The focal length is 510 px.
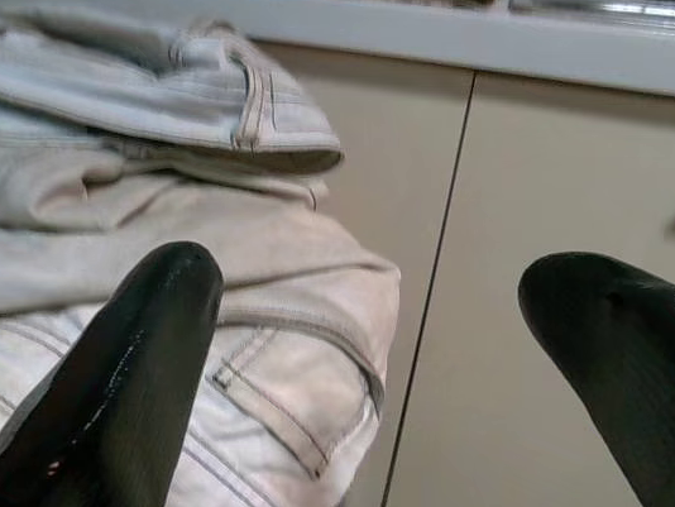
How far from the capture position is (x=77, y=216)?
0.728 feet

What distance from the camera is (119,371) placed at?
0.063 meters

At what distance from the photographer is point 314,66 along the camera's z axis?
43.5 centimetres

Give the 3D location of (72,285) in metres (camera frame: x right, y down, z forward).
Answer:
(-0.107, 0.013, 0.206)

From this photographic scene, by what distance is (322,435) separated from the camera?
221 millimetres

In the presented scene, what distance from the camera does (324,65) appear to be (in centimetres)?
43.1

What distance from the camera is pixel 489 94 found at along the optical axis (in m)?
0.399

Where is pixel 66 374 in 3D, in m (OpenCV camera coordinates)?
(-0.033, 0.015, 0.062)

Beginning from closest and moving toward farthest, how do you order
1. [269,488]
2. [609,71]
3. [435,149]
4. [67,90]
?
[269,488], [67,90], [609,71], [435,149]

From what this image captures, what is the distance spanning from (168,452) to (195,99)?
0.661 feet

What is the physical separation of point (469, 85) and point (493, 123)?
0.118 feet

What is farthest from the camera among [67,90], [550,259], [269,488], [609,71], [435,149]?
[435,149]

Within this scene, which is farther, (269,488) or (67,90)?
(67,90)

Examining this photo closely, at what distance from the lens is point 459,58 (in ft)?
1.273

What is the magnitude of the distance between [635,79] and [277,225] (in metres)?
0.280

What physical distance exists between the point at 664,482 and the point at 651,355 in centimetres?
1.8

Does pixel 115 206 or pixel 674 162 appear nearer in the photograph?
pixel 115 206

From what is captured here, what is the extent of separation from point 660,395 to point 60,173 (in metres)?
0.233

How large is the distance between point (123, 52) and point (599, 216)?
369 millimetres

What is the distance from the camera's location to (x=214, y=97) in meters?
0.245

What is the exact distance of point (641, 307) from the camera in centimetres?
7.3

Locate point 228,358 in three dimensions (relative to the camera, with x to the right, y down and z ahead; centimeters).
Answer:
(-4.5, 4.3, 21.1)

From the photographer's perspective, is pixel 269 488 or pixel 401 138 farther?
pixel 401 138
